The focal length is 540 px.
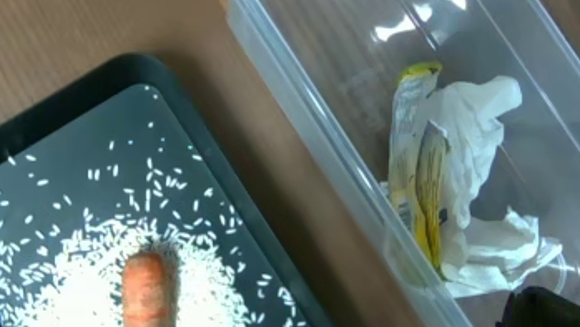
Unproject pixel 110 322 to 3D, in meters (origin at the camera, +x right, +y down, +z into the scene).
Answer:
(-0.110, 0.097, 0.327)

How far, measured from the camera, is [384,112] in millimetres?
370

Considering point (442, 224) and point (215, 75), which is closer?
point (442, 224)

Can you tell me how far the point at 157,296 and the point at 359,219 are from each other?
0.445ft

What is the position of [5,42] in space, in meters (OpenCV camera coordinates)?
(-0.181, -0.077, 0.326)

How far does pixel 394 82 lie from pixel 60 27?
225 mm

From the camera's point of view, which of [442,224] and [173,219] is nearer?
[442,224]

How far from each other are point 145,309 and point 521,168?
26.1 cm

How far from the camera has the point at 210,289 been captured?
340 mm

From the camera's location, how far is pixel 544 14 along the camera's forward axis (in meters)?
0.29

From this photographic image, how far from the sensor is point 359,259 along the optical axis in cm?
36.1

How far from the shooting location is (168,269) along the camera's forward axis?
335 millimetres

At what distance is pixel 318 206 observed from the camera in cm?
35.8

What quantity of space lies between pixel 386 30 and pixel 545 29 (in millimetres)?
110

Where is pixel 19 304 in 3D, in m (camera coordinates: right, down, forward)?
(-0.163, 0.085, 0.318)

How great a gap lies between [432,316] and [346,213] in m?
0.08

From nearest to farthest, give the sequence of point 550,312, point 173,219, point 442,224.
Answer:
1. point 550,312
2. point 442,224
3. point 173,219

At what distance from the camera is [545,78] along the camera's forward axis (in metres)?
0.31

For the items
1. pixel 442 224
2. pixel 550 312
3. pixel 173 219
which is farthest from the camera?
pixel 173 219

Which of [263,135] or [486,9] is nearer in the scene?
[486,9]

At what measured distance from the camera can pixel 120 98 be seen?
33.5 centimetres

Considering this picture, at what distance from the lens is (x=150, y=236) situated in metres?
0.33

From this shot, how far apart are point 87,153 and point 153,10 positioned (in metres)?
0.10
